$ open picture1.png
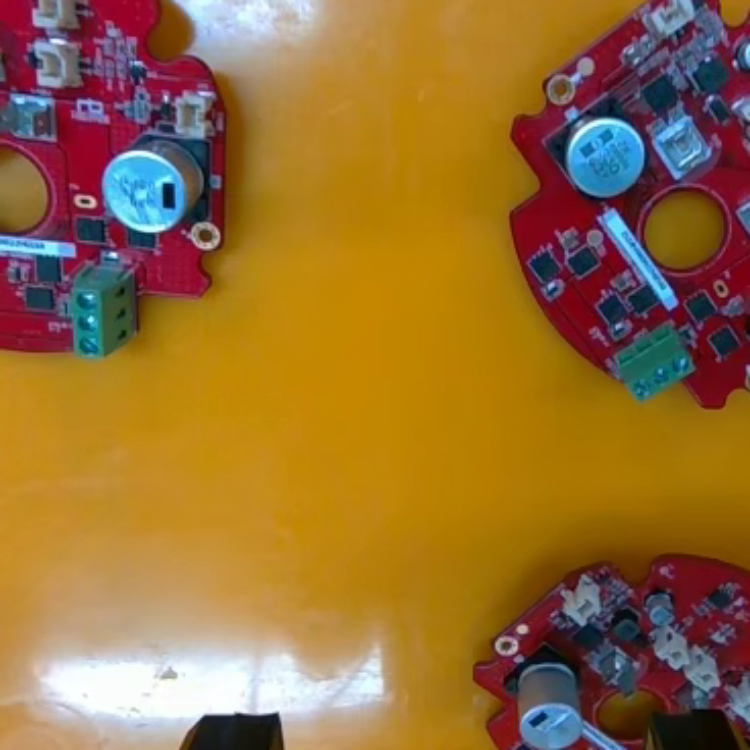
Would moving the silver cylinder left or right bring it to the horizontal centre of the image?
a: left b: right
a
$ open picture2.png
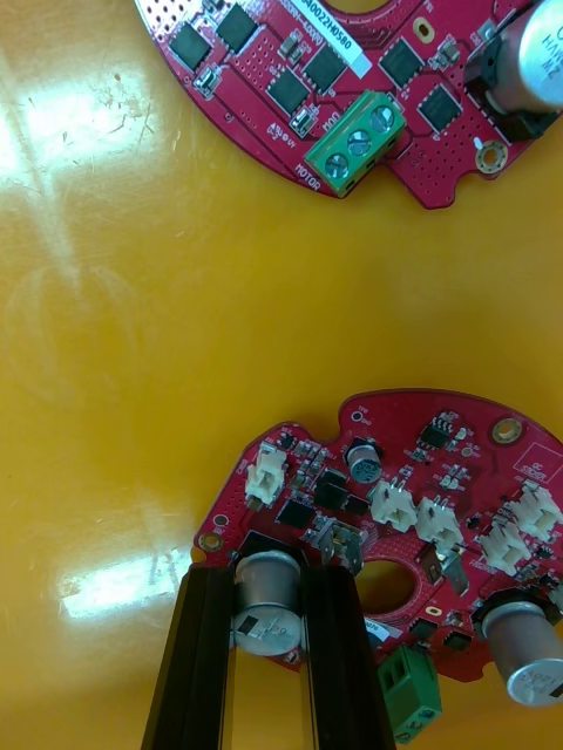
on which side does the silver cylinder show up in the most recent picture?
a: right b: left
a
